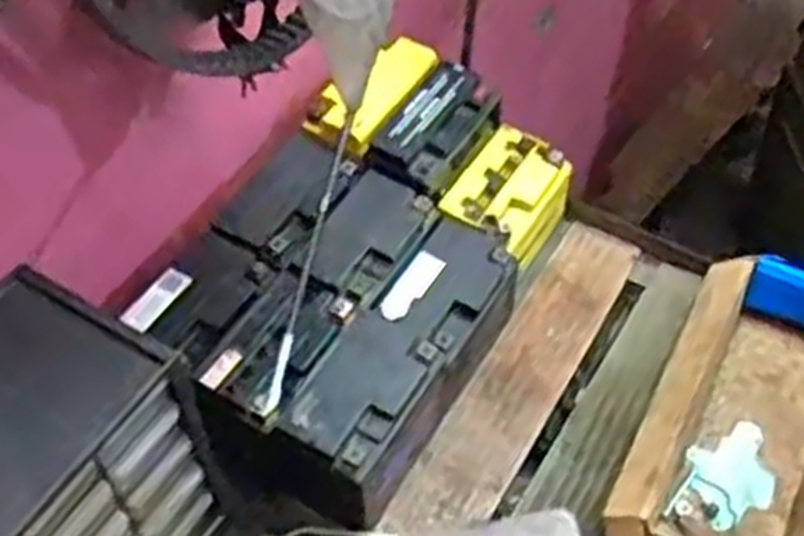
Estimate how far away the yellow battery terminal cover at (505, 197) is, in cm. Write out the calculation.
Opposite edges: (543, 139), (478, 229)
Real size ≈ 9.2 cm
Size in pixels = √((543 - 478)² + (229 - 139)²) = 111 px
Focal length ≈ 1090 px
Distance = focal length × real size / size in pixels = 1090 × 9.2 / 111 = 90.3 cm
